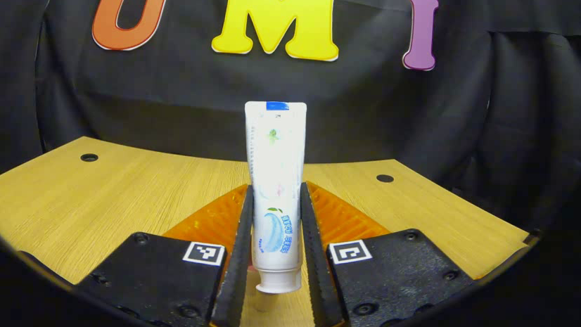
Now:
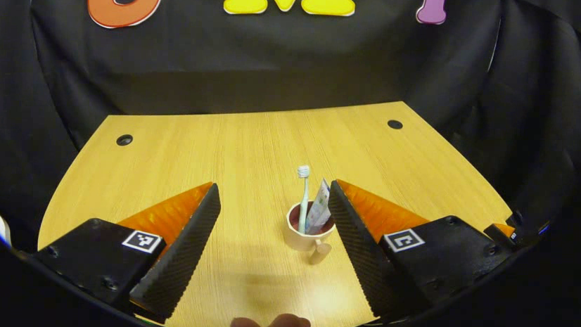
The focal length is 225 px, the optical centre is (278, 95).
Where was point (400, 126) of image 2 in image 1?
[391, 179]
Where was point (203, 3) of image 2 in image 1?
[194, 38]
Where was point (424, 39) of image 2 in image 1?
[414, 89]
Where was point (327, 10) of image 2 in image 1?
[310, 55]
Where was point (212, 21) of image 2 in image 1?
[199, 57]
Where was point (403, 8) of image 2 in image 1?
[388, 53]
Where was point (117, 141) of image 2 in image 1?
[82, 157]
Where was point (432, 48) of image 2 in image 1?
[423, 99]
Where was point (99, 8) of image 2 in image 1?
[101, 28]
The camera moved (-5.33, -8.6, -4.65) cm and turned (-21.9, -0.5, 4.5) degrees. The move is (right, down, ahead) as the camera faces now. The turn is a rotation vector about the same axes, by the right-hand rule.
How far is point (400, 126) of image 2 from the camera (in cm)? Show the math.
In image 1: (391, 179)
Lens distortion: too large to triangulate
Depth ≈ 60.3 cm
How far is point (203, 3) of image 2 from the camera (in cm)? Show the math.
In image 1: (194, 38)
Lens distortion: too large to triangulate
Depth ≈ 49.9 cm
